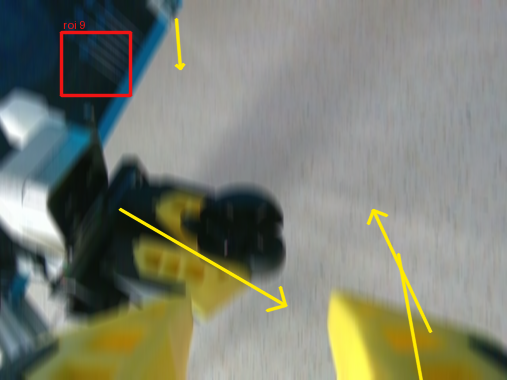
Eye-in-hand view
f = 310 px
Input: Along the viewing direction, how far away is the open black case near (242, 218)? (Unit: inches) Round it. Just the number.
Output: 7
